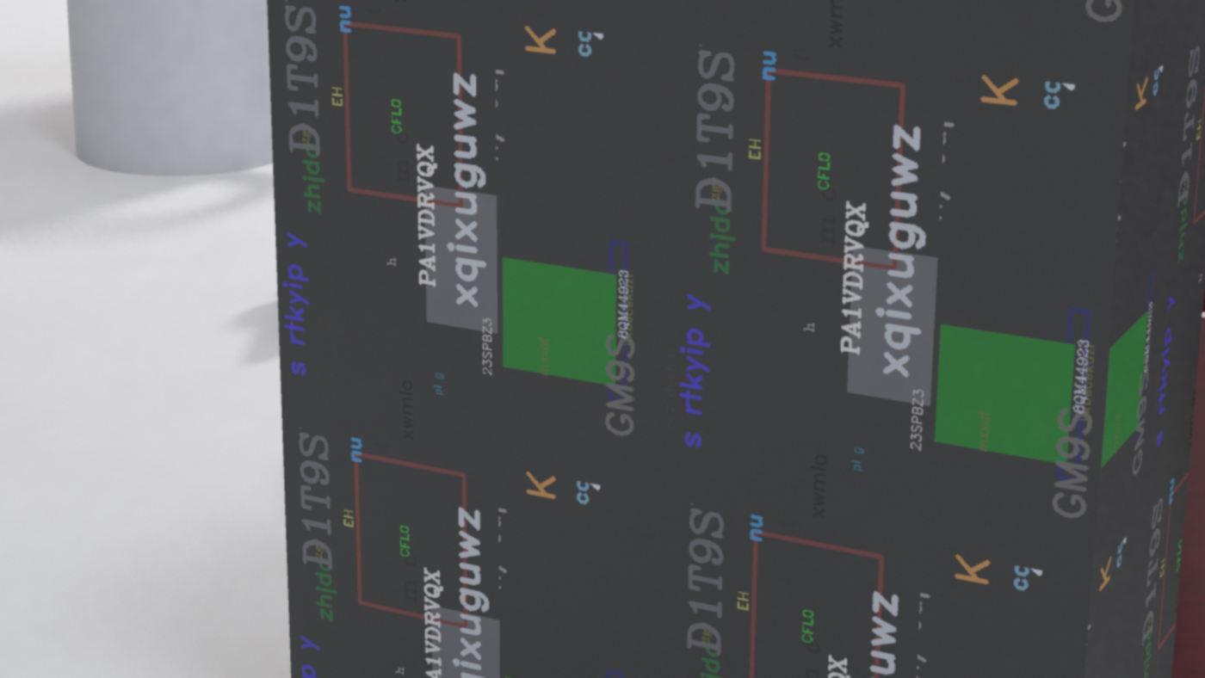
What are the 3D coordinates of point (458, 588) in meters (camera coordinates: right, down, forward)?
(-0.026, 0.046, 0.464)

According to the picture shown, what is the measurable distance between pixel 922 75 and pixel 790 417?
6.4 centimetres

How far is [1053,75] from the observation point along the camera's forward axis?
0.385 metres

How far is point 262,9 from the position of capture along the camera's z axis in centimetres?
91.8

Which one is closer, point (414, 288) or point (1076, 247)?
point (1076, 247)

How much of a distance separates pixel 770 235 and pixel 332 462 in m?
0.103

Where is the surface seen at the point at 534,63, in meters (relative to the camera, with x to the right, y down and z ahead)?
(-0.012, -0.047, 0.426)

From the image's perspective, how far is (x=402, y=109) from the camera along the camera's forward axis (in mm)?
440

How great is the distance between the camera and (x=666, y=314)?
0.428 meters

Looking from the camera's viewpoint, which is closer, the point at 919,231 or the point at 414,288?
the point at 919,231

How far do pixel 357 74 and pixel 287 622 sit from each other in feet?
0.519

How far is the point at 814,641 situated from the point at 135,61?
0.539 m

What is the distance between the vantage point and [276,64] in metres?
0.450

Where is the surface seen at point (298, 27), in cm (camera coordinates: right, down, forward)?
(-5.4, -5.5, 44.5)

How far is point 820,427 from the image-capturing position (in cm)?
42.0

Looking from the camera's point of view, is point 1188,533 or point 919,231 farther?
point 1188,533

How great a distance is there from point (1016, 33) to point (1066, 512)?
7.8 cm

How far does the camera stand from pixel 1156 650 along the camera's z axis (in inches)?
18.00

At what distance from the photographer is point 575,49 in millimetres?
421

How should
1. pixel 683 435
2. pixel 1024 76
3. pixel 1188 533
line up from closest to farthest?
pixel 1024 76 < pixel 683 435 < pixel 1188 533

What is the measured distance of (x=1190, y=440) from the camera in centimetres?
45.7

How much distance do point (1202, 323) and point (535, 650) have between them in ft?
0.444

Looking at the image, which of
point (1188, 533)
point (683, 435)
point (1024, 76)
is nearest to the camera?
point (1024, 76)
